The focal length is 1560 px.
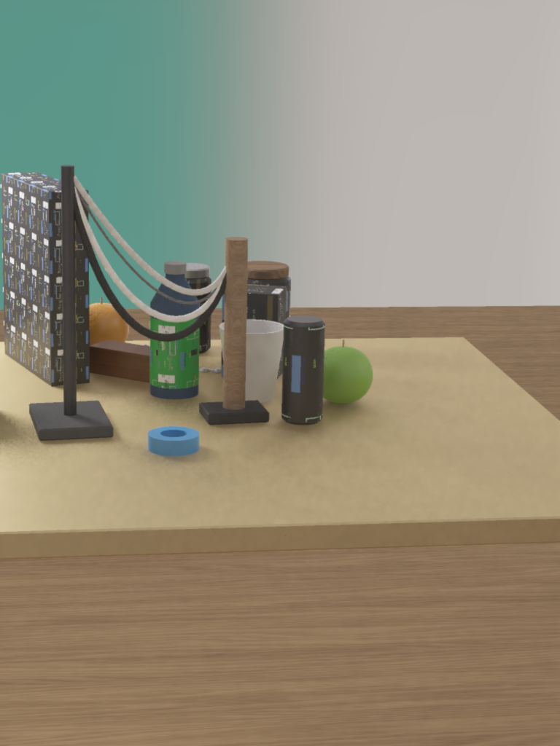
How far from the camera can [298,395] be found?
1.983m

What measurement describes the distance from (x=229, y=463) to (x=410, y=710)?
1.383 meters

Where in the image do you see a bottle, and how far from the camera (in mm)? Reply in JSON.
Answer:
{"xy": [178, 355], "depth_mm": 2090}

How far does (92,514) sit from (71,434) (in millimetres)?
278

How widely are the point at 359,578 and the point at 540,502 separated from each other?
203.9 centimetres

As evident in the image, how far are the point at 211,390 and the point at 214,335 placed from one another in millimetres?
4080

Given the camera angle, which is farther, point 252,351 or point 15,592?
point 15,592

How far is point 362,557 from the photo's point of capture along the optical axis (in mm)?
3864

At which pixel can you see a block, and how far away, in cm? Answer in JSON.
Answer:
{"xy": [120, 360], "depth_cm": 220.3}

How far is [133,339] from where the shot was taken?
6.131m

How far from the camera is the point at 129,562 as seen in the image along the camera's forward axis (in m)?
3.799

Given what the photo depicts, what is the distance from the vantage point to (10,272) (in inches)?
89.36

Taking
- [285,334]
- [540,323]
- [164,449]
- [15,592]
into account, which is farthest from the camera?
[540,323]

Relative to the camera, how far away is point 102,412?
1.977 meters

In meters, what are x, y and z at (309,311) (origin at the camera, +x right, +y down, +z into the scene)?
(0.127, -0.265, 6.719)

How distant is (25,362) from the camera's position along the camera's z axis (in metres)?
2.244

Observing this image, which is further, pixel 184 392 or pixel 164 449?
pixel 184 392

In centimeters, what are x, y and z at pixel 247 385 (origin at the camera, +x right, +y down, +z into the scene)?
(-4.3, 1.7, 208.5)

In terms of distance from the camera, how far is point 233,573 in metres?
3.740
